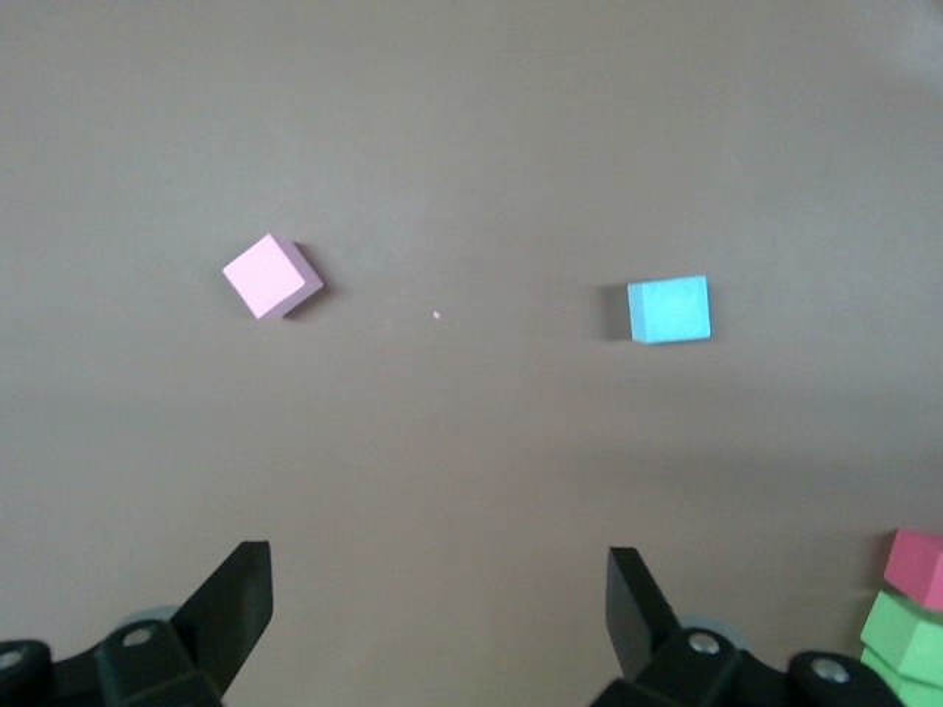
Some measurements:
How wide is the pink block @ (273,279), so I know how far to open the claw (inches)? roughly 2.9 in
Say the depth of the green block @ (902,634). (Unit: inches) Approximately 23.3 in.
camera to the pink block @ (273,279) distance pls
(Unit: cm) It's about 56.7 cm away.
